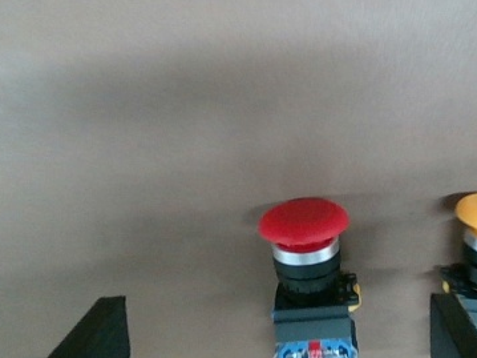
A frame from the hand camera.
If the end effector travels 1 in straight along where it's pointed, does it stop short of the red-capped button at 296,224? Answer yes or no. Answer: Yes
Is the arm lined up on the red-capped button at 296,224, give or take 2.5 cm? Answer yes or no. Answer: Yes
